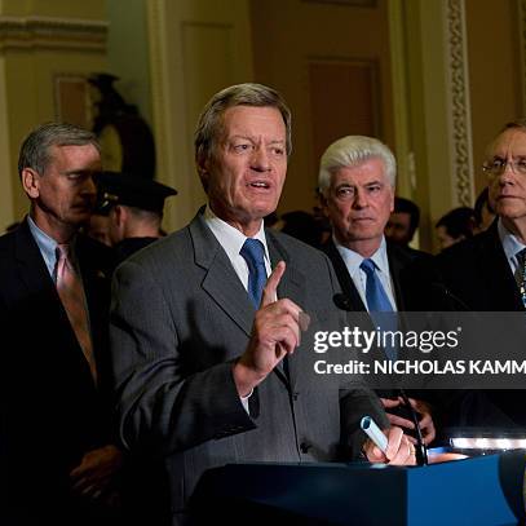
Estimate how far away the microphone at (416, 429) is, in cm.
186.0
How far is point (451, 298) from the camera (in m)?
2.360
